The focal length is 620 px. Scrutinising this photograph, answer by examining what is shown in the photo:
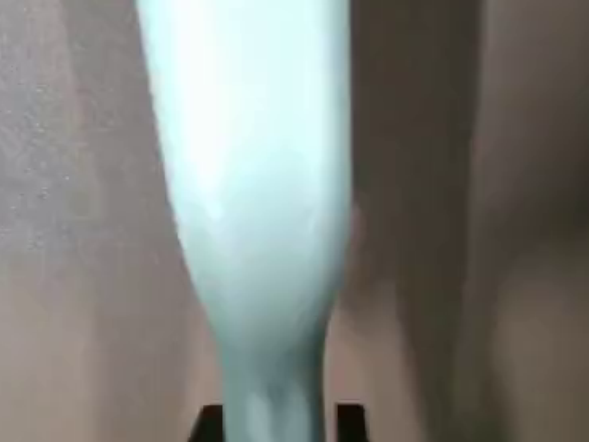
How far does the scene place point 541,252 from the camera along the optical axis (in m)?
0.182

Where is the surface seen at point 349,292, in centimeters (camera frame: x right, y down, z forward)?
(1.7, 2.2, 19.3)

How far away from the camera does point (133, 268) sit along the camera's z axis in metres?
0.197

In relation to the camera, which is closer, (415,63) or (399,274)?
(415,63)

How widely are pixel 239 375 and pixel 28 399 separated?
0.443ft

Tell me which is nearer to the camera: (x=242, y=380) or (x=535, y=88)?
(x=242, y=380)

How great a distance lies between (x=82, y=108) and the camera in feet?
0.580

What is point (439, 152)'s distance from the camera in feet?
0.567

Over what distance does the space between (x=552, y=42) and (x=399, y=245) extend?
70 mm

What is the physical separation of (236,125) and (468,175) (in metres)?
0.092

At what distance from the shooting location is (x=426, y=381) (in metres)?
0.205

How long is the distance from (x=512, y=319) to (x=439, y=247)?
35mm

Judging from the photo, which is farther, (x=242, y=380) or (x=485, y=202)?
(x=485, y=202)

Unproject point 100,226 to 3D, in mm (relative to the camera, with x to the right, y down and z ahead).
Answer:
(-59, 2, 192)

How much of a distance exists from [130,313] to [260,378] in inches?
3.75

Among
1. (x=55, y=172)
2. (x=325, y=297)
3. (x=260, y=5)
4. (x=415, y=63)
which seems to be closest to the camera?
(x=260, y=5)

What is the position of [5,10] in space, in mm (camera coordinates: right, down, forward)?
(-77, -56, 168)

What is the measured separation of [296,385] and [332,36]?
0.066 meters

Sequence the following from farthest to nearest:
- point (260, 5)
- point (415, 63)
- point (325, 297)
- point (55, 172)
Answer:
point (55, 172), point (415, 63), point (325, 297), point (260, 5)

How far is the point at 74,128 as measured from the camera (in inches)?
7.07

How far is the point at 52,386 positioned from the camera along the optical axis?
0.721ft

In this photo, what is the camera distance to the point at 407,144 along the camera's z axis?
0.566 feet

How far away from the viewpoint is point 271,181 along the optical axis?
10.7 cm
